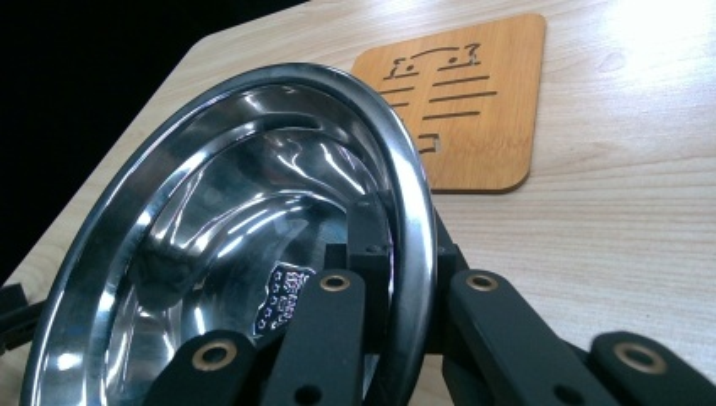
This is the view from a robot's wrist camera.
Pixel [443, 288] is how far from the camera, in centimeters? 7.6 cm, roughly.
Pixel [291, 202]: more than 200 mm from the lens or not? no
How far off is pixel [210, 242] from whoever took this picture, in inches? Pixel [210, 242] sits about 6.0 in away.
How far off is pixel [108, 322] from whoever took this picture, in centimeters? That's 12.9 cm.
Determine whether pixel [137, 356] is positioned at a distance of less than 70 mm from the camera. no
